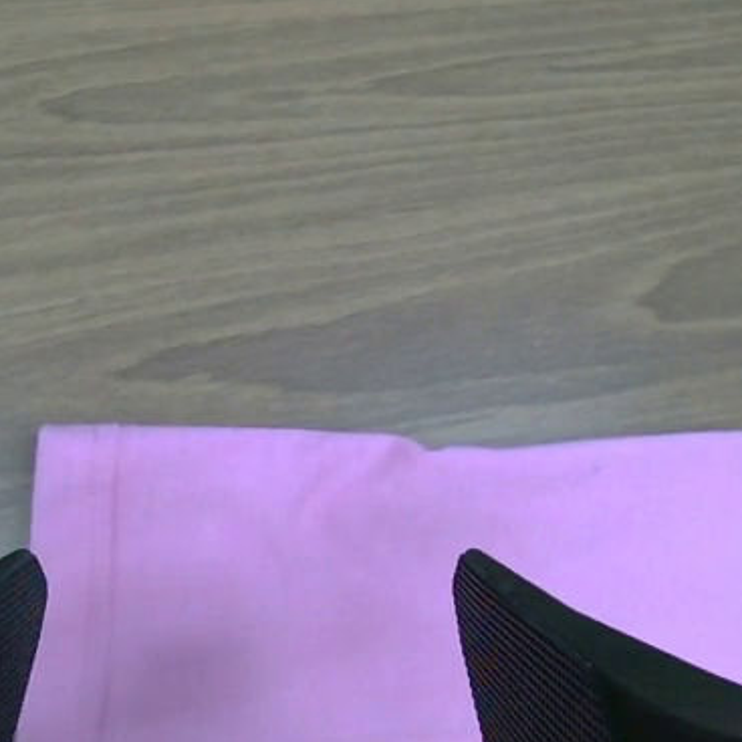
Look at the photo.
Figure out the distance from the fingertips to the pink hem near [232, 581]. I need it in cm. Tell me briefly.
The distance separating the pink hem near [232, 581] from the fingertips is 9.0 cm.
